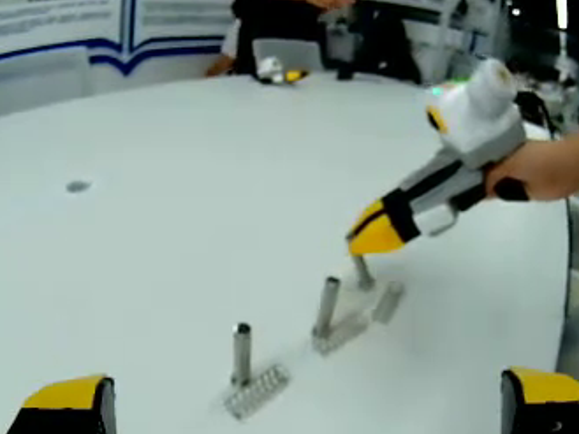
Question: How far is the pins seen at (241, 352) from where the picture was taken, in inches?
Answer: 9.0 inches

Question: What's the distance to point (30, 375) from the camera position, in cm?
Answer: 21.9 centimeters

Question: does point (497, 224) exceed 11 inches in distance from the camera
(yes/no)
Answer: yes

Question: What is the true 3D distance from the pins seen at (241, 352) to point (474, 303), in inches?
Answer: 10.0 inches

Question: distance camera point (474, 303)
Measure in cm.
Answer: 35.1 centimeters

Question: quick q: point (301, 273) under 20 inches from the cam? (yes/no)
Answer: yes

